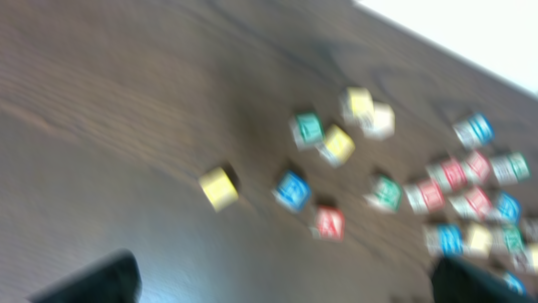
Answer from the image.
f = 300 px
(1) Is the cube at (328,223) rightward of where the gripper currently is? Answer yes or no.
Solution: yes
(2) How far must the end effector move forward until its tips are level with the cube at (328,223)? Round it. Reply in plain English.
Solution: Only counting the approach direction, the cube at (328,223) is forward of the fingertip plane by 9 inches.
